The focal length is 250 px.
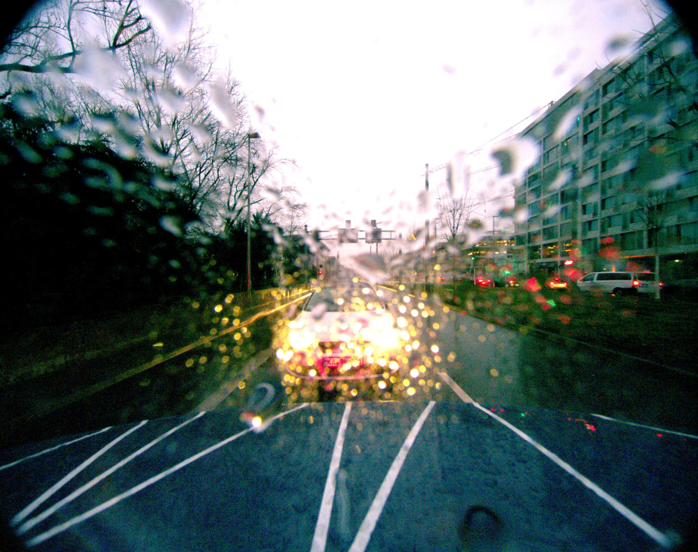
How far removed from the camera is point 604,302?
12.2m

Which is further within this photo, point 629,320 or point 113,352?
point 629,320

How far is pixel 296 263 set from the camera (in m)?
35.6

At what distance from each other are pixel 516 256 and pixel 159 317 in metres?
88.4

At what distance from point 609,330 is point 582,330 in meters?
0.58

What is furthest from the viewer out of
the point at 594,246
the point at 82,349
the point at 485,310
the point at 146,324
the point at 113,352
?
the point at 594,246

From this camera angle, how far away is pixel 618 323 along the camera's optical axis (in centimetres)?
729

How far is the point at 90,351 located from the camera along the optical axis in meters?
4.35

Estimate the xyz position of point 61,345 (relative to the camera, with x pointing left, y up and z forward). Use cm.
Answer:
(460, -106, 390)

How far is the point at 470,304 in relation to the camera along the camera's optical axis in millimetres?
12273

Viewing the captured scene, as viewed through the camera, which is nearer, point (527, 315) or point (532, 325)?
point (532, 325)

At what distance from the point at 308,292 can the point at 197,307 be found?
17.0m

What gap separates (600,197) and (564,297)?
3576 cm

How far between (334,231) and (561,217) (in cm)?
4576

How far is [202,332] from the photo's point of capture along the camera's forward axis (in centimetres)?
732

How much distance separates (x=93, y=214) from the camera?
7557 mm

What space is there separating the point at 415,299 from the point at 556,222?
1919 inches

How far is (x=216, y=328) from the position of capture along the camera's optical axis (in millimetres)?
7836

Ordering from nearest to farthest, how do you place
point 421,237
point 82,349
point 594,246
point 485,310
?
point 82,349
point 485,310
point 421,237
point 594,246

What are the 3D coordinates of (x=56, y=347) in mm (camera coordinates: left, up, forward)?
(4603, -1069, 3844)

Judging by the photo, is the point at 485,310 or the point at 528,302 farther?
the point at 528,302

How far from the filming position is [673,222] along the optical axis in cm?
2868

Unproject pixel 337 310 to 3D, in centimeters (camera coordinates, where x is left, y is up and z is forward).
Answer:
(33, -82, 629)
